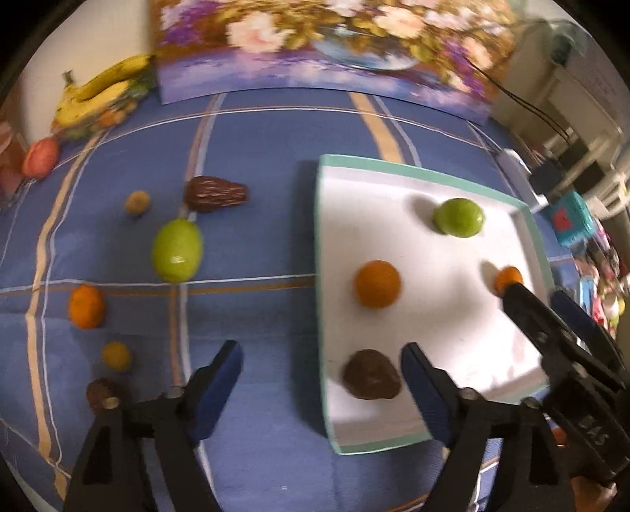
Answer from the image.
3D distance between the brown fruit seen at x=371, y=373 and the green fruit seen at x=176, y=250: 15cm.
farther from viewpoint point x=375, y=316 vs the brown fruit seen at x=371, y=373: Point x=375, y=316.
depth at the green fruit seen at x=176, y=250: 15cm.
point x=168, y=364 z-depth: 15cm.
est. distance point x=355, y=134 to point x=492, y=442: 37cm.
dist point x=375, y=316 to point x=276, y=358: 8cm.
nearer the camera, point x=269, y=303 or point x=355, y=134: Point x=269, y=303.
